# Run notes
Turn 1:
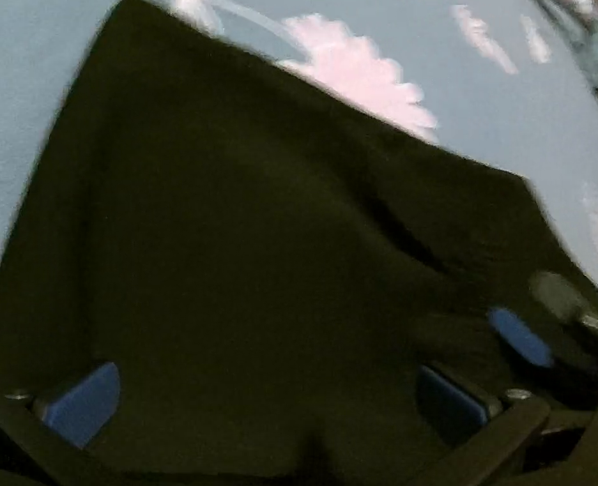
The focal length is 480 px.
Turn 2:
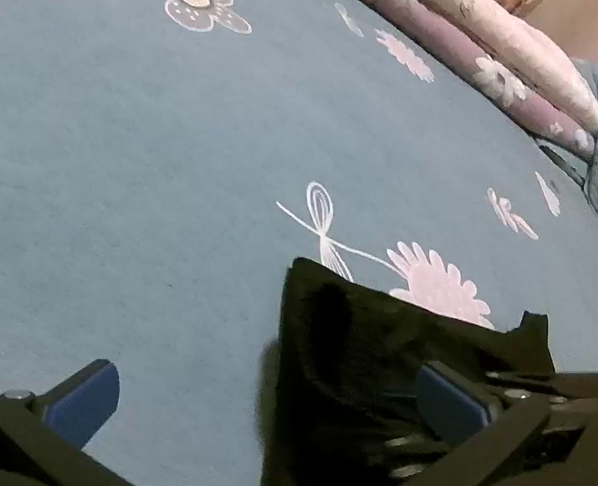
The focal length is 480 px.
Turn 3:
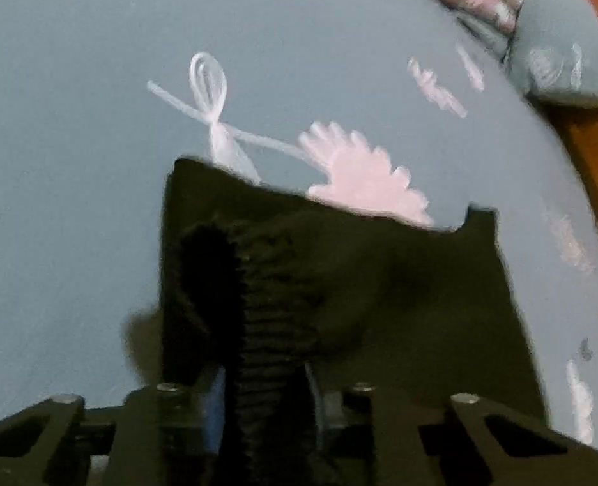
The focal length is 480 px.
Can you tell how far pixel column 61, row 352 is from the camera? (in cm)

The camera is separated from pixel column 61, row 352 by 16.3 cm.

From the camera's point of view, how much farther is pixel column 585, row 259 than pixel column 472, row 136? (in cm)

Depth-wise, pixel column 585, row 259 exceeds pixel column 472, row 136 by 16.9 cm.

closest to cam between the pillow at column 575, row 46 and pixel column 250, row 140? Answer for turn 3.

Weighing the pillow at column 575, row 46 against pixel column 250, row 140 for camera distance, the nearer is pixel column 250, row 140.

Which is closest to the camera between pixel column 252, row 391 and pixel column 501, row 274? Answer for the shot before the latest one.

Between pixel column 501, row 274 and pixel column 252, row 391, the nearer to the camera turns out to be pixel column 252, row 391.

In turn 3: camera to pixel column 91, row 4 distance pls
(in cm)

Measured from the camera, pixel column 91, row 4 is 25.5 cm away.

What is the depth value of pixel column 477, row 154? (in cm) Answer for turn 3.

Relative to the camera, pixel column 477, row 154 sits at a depth of 58.5 cm.

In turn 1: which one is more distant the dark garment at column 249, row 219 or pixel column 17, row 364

Of the dark garment at column 249, row 219 and pixel column 17, row 364, the more remote from the camera is the dark garment at column 249, row 219.

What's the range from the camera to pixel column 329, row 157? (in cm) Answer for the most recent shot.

The range from the camera to pixel column 329, row 157 is 34.4 cm.

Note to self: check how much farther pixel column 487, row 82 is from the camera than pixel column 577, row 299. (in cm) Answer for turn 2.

Depth-wise, pixel column 487, row 82 exceeds pixel column 577, row 299 by 38.7 cm.

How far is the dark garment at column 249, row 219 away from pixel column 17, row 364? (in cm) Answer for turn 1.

The real-world distance between the dark garment at column 249, row 219 and pixel column 17, row 364 is approximately 12.0 cm.

